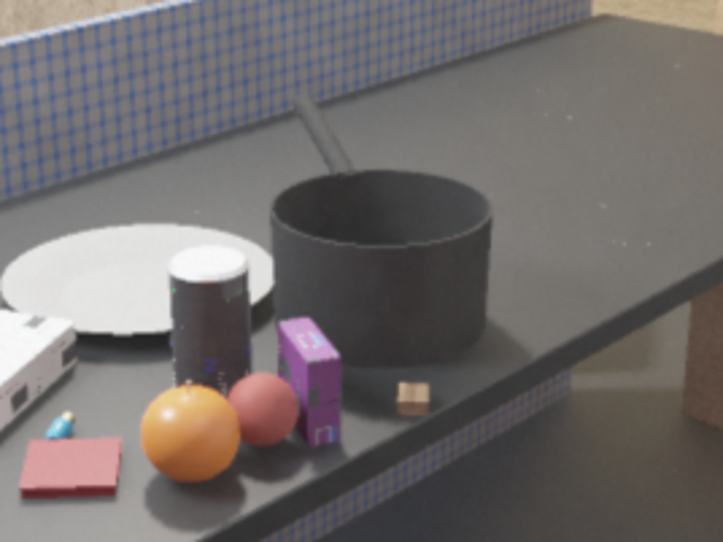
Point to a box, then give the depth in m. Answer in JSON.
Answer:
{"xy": [311, 378], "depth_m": 1.213}

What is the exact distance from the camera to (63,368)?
134.9 centimetres

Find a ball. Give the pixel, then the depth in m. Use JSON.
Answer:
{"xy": [263, 408], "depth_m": 1.203}

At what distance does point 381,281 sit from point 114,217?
18.72 inches

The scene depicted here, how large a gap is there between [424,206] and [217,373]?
0.322 meters

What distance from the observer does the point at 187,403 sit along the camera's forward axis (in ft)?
3.801

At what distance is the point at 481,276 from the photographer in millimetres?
1388

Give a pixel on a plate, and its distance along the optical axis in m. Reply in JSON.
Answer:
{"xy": [117, 276], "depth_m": 1.540}

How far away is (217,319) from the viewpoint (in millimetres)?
1256

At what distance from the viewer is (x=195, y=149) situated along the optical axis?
191.7cm

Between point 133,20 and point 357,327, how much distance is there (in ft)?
2.224

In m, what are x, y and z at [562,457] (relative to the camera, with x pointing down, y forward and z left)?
(0.312, 2.654, -0.337)

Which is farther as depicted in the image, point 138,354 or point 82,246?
point 82,246

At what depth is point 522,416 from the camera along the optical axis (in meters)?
2.767

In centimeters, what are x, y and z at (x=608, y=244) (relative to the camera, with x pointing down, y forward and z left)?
(-2.8, 163.3, -25.5)

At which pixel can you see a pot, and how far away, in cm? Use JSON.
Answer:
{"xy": [381, 284], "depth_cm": 133.0}

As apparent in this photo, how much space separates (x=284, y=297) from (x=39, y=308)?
23.7 centimetres

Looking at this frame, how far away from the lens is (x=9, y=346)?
1310mm

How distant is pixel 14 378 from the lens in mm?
1267
